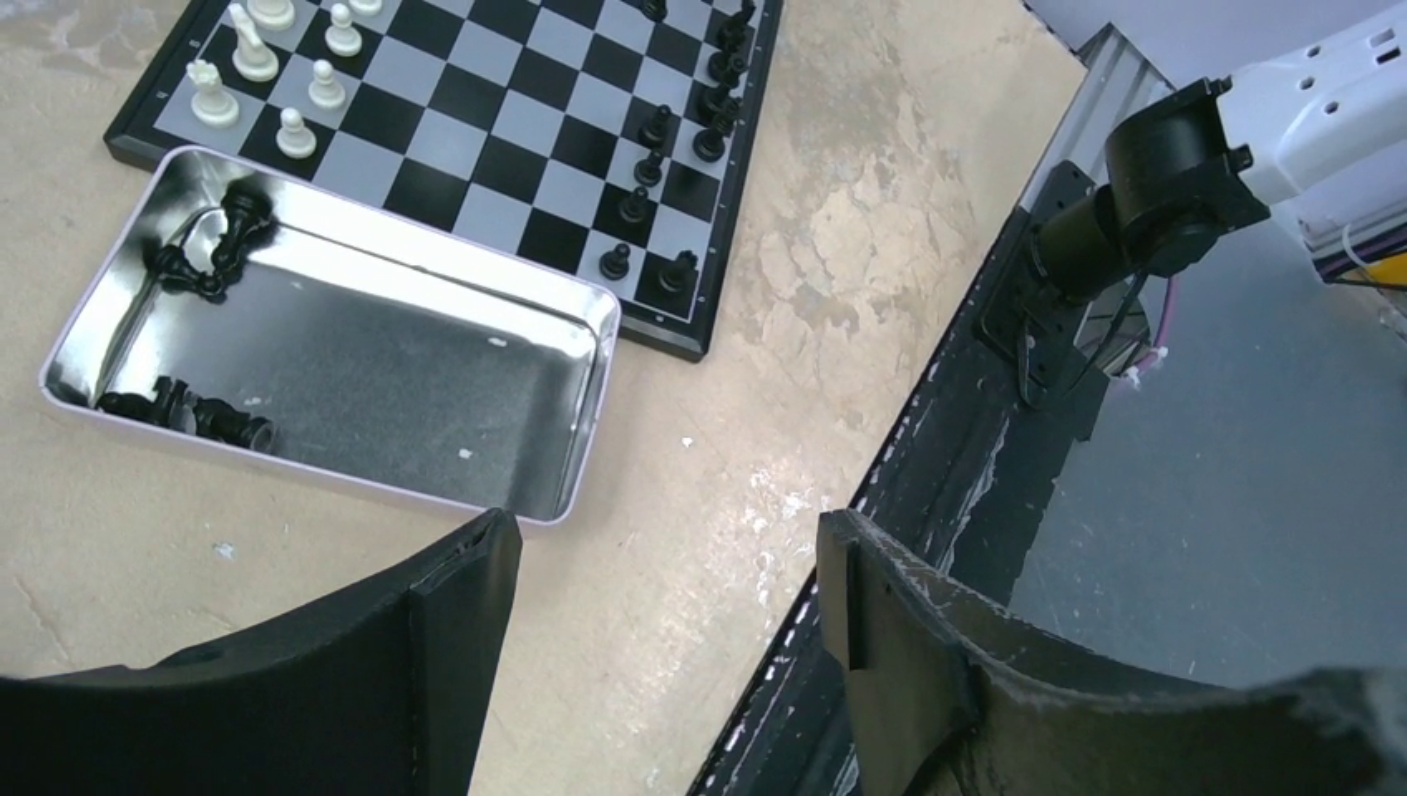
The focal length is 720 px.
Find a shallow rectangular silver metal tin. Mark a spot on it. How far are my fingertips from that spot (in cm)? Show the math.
Where the fingertips would meet: pixel (676, 525), depth ≈ 14.8 cm
Shallow rectangular silver metal tin: pixel (417, 349), depth ≈ 33.8 cm
Ahead = object depth − fingertip depth = 33.8 − 14.8 = 19.0 cm
Right of the fingertips ≈ -13.3 cm
Down from the fingertips ≈ -5.1 cm
Total distance = √(ahead² + right² + down²) = √(19.0² + (-13.3)² + (-5.1)²) = 23.7 cm
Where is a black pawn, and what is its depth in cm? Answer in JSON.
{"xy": [613, 264], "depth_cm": 36.7}
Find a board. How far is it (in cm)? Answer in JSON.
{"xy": [505, 90], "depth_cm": 37.9}
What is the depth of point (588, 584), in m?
0.340
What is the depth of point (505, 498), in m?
0.334
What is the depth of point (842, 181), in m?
0.476
